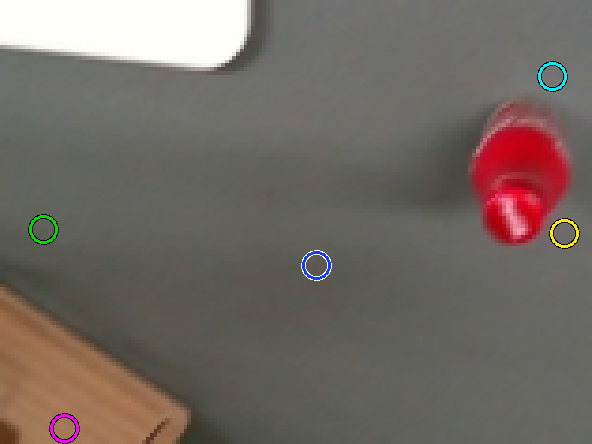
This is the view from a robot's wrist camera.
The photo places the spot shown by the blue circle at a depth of 585 mm.
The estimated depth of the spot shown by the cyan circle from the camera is 494 mm.
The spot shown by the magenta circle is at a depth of 577 mm.
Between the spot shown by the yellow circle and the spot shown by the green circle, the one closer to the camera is the spot shown by the yellow circle.
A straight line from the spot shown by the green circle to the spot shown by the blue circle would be 218 mm long.
